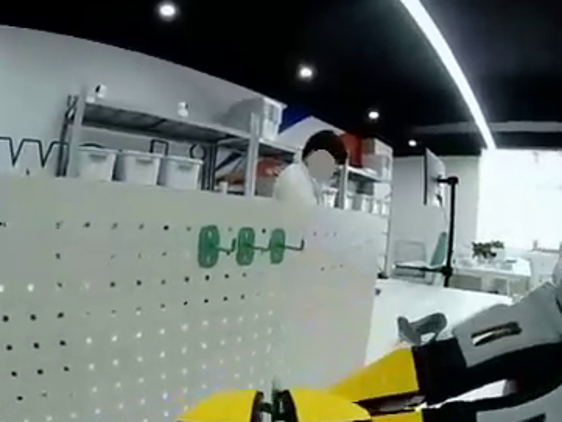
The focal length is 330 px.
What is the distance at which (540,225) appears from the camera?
14.053 feet

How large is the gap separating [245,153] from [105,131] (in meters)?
1.487

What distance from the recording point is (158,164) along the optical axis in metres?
2.227

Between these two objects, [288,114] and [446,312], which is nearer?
[446,312]

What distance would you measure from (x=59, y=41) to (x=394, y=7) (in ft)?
9.405

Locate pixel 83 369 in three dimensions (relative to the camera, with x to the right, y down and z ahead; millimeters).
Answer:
(-178, 140, 232)

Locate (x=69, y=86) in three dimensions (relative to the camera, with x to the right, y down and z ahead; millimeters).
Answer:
(-1690, -1048, 2131)

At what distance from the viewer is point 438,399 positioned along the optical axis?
0.110 metres

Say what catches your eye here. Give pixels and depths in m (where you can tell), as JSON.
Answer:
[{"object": "white perforated mounting plate", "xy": [70, 321], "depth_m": 0.228}, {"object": "person", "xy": [315, 173]}]

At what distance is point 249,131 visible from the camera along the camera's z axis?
2.985 meters

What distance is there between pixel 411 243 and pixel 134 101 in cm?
422.4

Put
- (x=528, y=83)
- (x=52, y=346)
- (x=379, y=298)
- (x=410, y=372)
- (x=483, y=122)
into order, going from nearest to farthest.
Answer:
(x=410, y=372) < (x=52, y=346) < (x=379, y=298) < (x=528, y=83) < (x=483, y=122)

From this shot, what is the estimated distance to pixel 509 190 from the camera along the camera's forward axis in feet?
15.432

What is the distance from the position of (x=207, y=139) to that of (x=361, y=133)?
309.1 centimetres

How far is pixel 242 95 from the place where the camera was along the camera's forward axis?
11.571ft

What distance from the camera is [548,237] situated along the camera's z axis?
4165 mm

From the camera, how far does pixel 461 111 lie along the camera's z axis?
171.97 inches
